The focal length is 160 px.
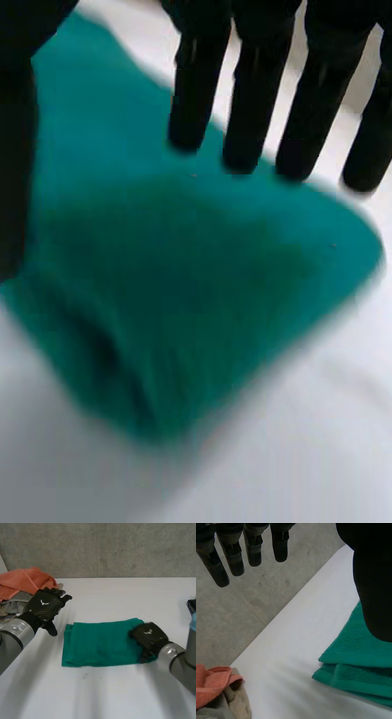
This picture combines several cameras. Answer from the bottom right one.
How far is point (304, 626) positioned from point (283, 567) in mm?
394

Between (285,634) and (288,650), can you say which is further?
(285,634)

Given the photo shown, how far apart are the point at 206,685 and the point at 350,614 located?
1.164 ft

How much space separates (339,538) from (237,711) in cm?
99.4

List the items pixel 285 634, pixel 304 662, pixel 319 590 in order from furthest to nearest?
pixel 319 590 > pixel 285 634 > pixel 304 662

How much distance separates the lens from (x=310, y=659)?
33.1 centimetres

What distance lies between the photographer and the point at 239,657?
613 mm

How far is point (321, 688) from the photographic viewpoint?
26.0 cm

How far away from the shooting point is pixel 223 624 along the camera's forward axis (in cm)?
59.9

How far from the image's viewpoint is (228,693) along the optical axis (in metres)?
0.364

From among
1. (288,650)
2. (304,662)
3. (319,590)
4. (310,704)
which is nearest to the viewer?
(310,704)

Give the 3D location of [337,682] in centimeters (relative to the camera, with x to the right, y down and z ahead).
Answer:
(6.6, 9.5, 24.7)

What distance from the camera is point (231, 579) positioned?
0.614 meters

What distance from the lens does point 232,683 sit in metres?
0.419

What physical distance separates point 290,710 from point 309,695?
4.1cm

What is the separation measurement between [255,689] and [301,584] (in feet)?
1.839

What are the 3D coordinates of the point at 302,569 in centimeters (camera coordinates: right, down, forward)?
(4.1, -25.4, 79.7)

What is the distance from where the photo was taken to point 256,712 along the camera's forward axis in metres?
0.305

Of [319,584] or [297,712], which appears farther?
[319,584]

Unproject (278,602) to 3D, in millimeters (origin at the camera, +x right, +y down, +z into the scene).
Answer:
(-72, -86, 725)

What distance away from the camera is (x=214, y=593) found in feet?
1.913

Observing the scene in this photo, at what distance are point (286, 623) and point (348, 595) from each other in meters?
0.229
